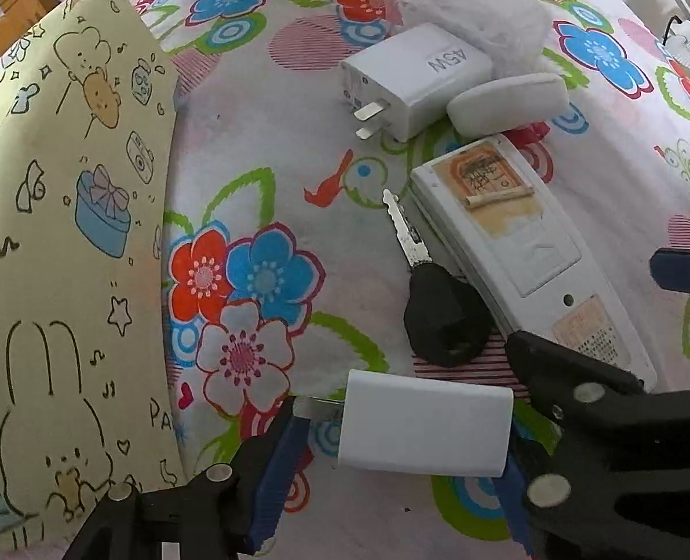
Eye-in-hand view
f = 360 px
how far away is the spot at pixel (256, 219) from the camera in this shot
14.6 centimeters

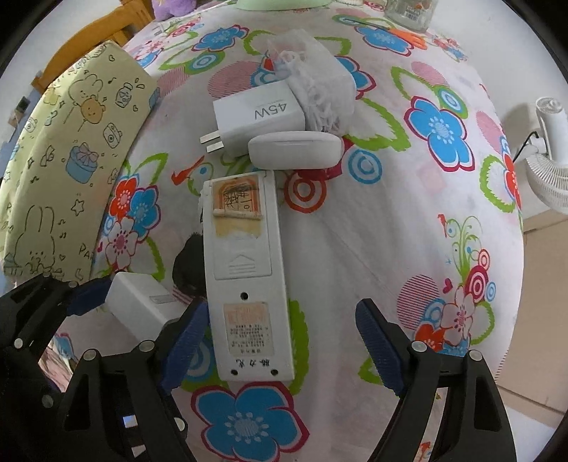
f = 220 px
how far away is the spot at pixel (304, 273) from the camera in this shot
13.1 centimeters

